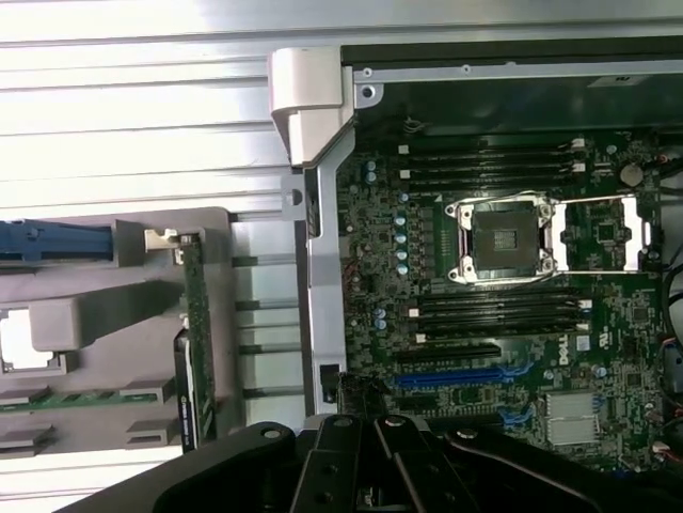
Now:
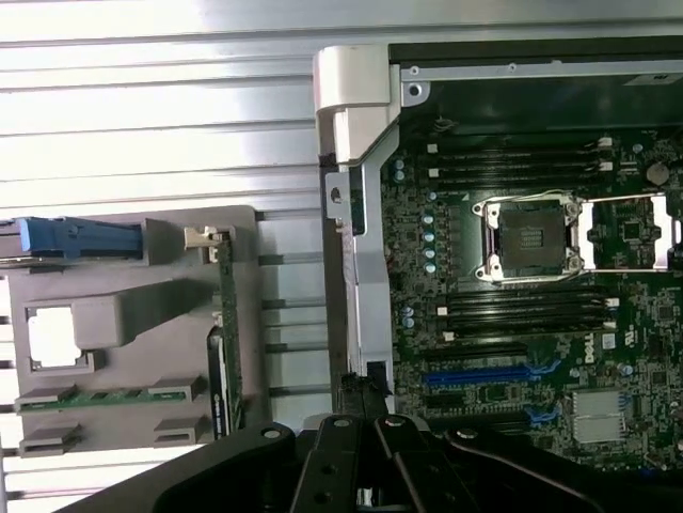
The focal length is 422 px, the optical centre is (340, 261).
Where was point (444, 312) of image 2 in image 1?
[415, 314]
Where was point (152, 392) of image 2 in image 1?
[123, 394]
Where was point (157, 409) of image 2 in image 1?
[129, 411]
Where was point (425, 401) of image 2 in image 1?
[398, 402]
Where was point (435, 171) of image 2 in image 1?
[407, 172]
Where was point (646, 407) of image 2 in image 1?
[620, 409]
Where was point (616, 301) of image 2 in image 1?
[589, 303]
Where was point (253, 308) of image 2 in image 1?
[226, 309]
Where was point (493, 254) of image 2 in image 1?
[466, 256]
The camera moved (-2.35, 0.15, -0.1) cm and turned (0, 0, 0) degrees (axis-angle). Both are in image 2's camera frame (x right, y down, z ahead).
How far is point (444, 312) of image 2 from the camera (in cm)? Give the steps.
Match in image 1: (415, 314)
Lens distortion: small
Corrected for the turn = (415, 314) rotated by (0, 0, 0) degrees = (415, 314)
Disparity in x = 415 - 444 = -29 px
Pixels from centre = 415 - 340 = 75 px
Depth = (focal length * move right - pixels from centre * move ahead) / disparity = (422 * (-2.35) - 75 * (-0.1)) / (-29) = (-991.7 - (-7.5)) / (-29) = -984.2 / (-29) = 33.9 cm
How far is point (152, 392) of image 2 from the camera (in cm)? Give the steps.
Match in image 1: (123, 394)
Lens distortion: small
Corrected for the turn = (123, 394) rotated by (0, 0, 0) degrees = (123, 394)
Disparity in x = 123 - 152 = -29 px
Pixels from centre = 123 - 340 = -217 px
Depth = (focal length * move right - pixels from centre * move ahead) / disparity = (422 * (-2.35) - (-217) * (-0.1)) / (-29) = (-991.7 - 21.7) / (-29) = -1013.4 / (-29) = 34.9 cm
